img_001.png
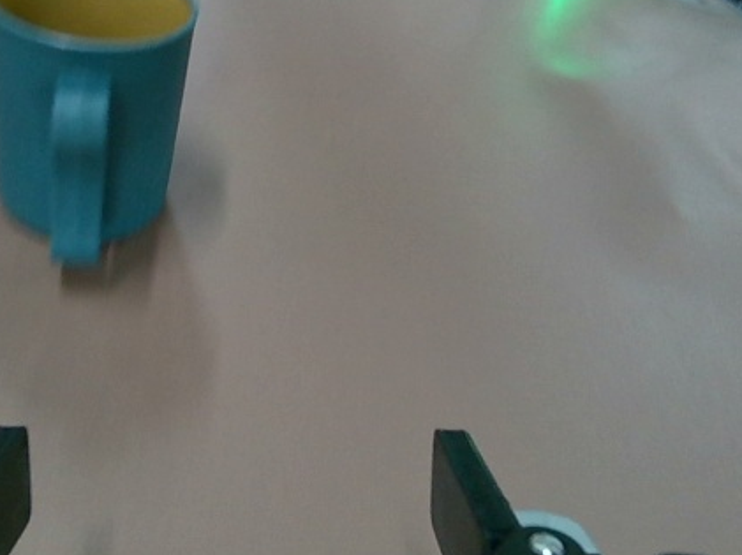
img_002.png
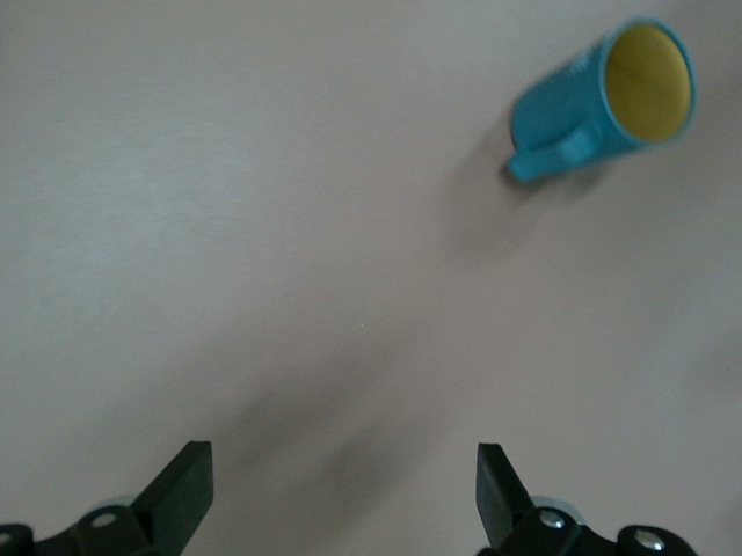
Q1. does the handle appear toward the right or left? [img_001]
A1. Left.

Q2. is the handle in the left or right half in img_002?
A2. Right.

